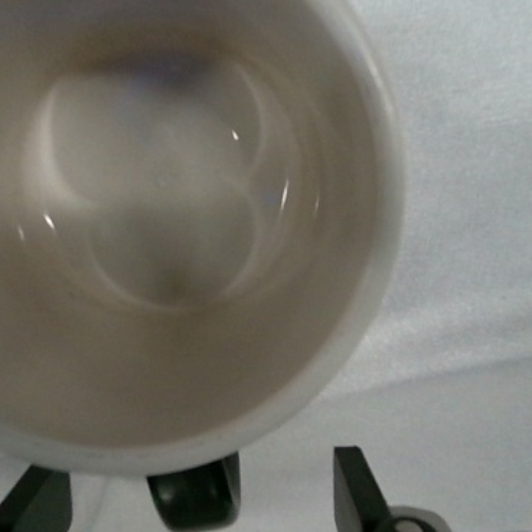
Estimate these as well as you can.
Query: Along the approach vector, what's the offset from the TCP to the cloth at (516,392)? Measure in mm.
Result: 25 millimeters
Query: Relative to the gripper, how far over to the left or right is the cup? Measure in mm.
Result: left 30 millimeters
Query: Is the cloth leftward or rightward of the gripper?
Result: right
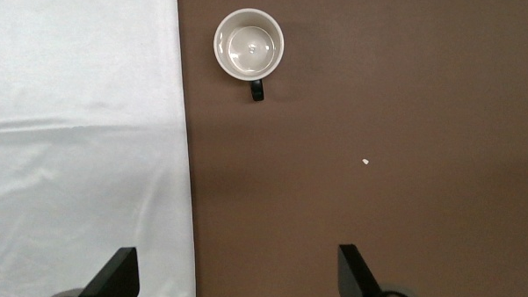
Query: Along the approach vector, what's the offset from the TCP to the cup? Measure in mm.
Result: 395 millimeters
